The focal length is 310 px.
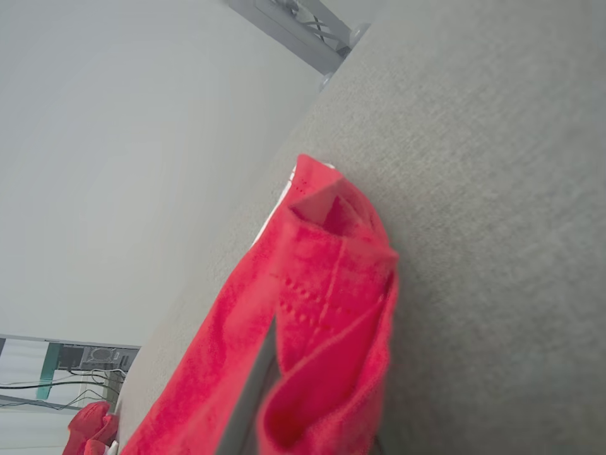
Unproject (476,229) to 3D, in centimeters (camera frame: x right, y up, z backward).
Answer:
(5.2, -0.1, -9.1)

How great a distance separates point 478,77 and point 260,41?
397 millimetres

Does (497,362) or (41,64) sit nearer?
(497,362)

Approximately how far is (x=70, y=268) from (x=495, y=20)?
83.5 centimetres

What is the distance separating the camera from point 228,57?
434 mm

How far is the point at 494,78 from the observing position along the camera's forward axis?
10.4 cm

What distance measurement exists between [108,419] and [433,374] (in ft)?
1.681

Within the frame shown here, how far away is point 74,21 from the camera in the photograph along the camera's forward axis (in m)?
0.370

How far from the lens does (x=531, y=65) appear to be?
0.306ft

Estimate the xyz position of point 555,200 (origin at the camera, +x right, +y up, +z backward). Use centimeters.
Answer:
(6.4, 0.7, -7.7)

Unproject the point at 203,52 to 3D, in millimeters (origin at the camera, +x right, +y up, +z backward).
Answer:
(-136, 240, -424)

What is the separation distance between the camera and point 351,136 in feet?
0.553

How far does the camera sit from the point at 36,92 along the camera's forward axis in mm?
419

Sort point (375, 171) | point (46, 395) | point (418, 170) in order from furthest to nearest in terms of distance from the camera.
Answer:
1. point (46, 395)
2. point (375, 171)
3. point (418, 170)

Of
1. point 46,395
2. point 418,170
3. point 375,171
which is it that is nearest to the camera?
point 418,170

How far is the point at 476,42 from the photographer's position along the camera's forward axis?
0.116 meters

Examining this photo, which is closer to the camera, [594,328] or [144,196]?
[594,328]

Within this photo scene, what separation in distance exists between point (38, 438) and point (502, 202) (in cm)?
265.9

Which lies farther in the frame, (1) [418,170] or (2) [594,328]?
(1) [418,170]

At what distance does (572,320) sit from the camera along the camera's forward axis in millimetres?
66

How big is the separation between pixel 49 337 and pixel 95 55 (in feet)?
2.644

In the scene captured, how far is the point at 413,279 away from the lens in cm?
10.4

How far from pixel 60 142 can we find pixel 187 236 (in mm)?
285
